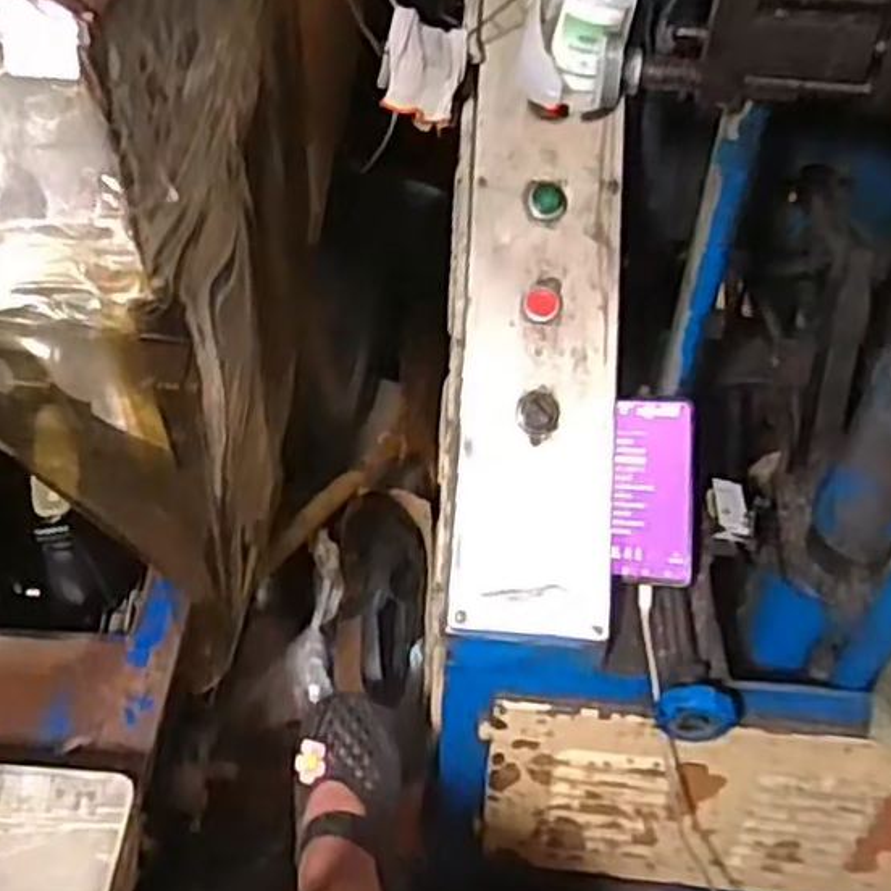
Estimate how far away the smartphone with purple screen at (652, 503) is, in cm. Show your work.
Edges: (652, 398), (652, 584)
Actual size ≈ 16.1 cm
Size in pixels = 584 - 398 = 186 px
Focal length ≈ 1050 px
Distance from the camera = focal length · actual size / size in pixels = 1050 · 16.1 / 186 = 90.9 cm
